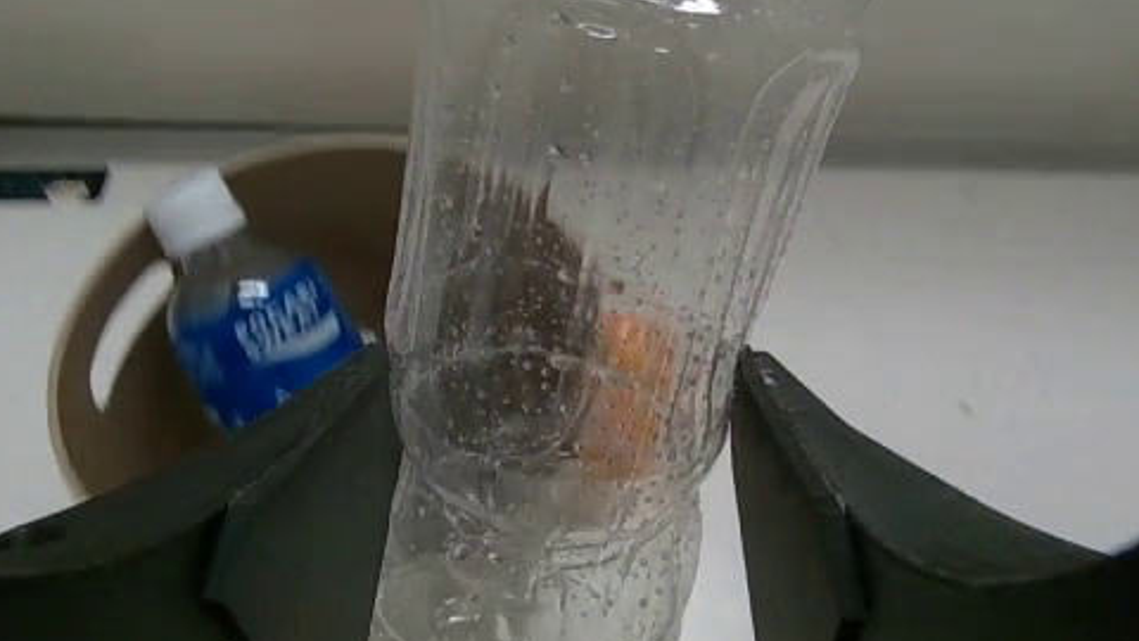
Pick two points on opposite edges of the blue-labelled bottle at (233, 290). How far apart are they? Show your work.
Actual span ≈ 5.2 cm
Edges: (168, 335), (288, 253)
Apparent span = √((288 - 168)² + (335 - 253)²) = 145 px
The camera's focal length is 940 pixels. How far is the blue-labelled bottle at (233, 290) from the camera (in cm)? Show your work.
Distance = focal length · actual span / apparent span = 940 · 5.2 / 145 = 33.7 cm
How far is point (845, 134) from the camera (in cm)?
77.4
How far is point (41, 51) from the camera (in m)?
0.667
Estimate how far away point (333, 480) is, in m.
0.111
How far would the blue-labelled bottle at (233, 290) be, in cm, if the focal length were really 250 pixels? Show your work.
Distance = focal length · actual span / apparent span = 250 · 5.2 / 145 = 9.0 cm
